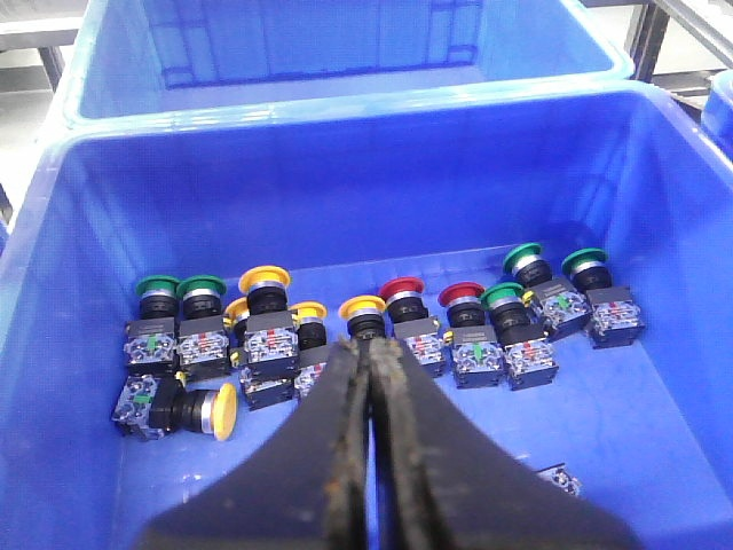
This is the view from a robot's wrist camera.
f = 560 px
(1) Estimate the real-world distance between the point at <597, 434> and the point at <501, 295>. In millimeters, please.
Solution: 119 millimeters
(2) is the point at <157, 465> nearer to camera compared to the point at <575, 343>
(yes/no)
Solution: yes
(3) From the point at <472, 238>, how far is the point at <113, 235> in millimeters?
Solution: 293 millimeters
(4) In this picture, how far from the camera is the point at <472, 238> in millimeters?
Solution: 501 millimeters
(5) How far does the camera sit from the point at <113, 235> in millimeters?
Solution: 413 millimeters
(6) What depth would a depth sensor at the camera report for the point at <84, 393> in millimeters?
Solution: 340 millimeters
